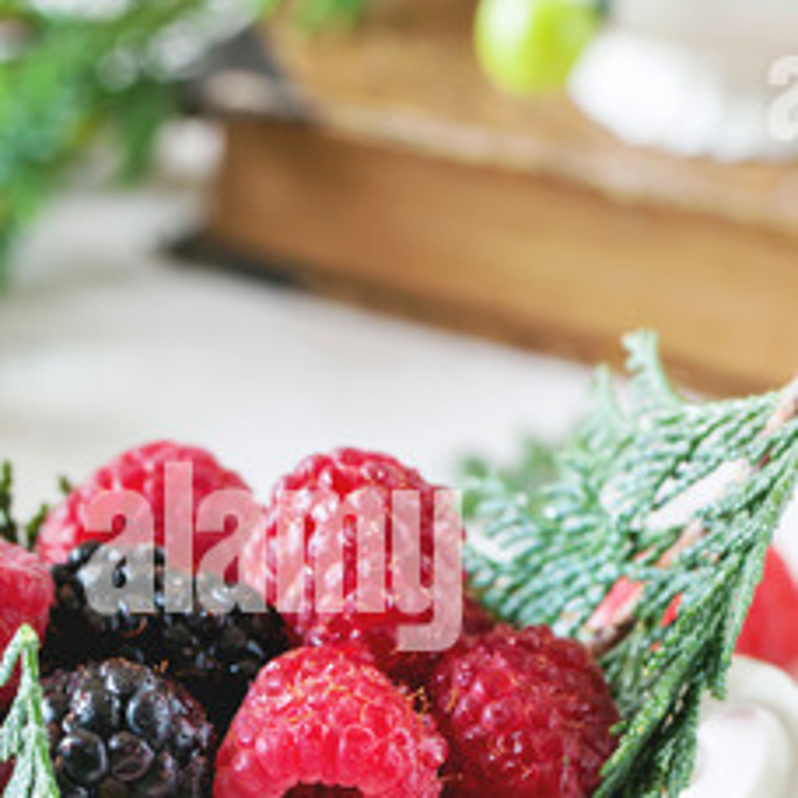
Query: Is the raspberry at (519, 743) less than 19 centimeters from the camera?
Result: no
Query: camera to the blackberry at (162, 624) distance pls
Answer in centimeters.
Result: 34.5 centimeters
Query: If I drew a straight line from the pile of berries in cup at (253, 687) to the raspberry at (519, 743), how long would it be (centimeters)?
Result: 2.8 centimeters
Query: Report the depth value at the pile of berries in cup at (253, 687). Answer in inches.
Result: 13.3 inches
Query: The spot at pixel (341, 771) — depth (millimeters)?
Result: 327 millimeters
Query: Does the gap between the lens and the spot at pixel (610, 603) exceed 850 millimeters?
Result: no
